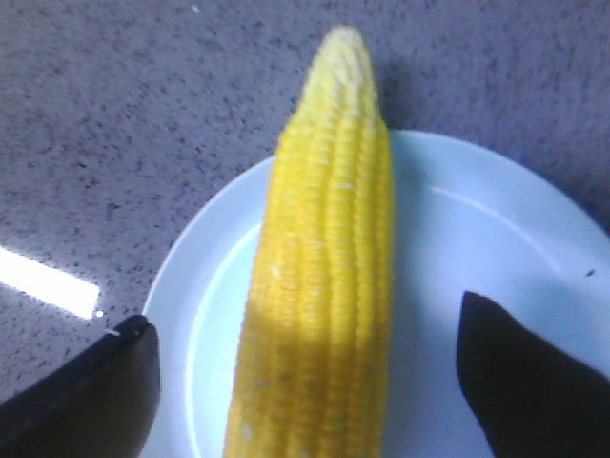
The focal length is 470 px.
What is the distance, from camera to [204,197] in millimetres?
217

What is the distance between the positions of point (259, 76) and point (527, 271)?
0.140 m

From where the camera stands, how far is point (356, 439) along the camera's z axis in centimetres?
12.9

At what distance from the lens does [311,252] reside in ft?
0.451

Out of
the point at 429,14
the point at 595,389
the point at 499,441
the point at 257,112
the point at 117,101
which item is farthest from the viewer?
the point at 117,101

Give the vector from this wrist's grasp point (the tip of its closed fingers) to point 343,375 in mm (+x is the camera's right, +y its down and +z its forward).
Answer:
(8, 11, 13)

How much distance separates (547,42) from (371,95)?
7.9 centimetres

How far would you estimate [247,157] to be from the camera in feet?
0.700

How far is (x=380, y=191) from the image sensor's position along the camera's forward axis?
142 mm

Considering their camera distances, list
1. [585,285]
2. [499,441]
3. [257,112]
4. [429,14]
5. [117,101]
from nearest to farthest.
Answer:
[499,441] → [585,285] → [429,14] → [257,112] → [117,101]

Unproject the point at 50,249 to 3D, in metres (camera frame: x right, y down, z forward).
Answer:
(-0.128, 0.016, 0.242)

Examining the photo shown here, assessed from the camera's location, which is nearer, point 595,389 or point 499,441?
point 595,389

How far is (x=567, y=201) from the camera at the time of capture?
14.8cm

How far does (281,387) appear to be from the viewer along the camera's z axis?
12.9 cm

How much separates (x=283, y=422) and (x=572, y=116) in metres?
0.142

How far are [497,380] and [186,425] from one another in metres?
0.135

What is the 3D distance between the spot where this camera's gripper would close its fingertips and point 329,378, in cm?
1.7

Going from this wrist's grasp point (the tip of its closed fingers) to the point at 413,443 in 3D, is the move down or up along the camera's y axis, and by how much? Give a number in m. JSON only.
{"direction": "down", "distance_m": 0.045}

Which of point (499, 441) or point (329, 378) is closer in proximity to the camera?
point (499, 441)

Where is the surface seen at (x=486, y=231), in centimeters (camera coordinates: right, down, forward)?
(6.5, 0.5, 16.6)

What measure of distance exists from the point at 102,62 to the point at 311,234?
0.597 feet

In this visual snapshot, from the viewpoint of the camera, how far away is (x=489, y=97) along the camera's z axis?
7.08 inches

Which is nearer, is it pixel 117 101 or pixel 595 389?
pixel 595 389

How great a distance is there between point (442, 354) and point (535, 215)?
57mm

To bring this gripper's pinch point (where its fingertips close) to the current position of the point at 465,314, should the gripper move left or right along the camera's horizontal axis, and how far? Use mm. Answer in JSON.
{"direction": "right", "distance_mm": 37}

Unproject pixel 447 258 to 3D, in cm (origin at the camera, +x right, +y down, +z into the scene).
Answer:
(5.3, 1.5, 17.0)

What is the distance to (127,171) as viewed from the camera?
23.5cm
